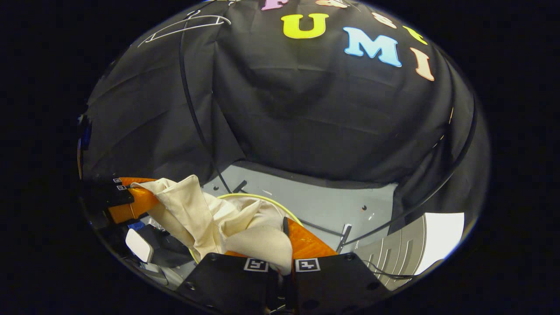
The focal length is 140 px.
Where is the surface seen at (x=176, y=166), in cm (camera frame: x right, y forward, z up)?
(-82.3, 87.4, -4.9)

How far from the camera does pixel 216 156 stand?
1.175 metres

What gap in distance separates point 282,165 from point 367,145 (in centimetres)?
68.4

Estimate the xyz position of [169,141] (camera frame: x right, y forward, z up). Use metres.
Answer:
(-0.787, 0.754, 0.159)

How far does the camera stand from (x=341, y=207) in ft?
2.941

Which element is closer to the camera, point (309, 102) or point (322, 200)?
point (309, 102)

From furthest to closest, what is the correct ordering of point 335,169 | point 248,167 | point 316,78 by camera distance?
point 248,167 → point 335,169 → point 316,78

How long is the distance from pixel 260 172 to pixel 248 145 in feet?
0.941

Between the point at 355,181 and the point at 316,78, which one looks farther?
the point at 355,181

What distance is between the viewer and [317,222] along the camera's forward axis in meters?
0.826

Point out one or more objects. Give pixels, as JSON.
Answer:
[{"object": "cloth", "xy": [192, 214]}]

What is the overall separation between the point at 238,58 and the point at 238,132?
0.620 meters

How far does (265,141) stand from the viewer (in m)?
1.017

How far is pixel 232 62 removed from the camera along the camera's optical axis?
0.648 m

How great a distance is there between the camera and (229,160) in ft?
3.949

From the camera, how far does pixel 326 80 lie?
2.081 feet

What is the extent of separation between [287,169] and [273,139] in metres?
0.326

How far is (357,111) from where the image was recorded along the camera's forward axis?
2.290ft
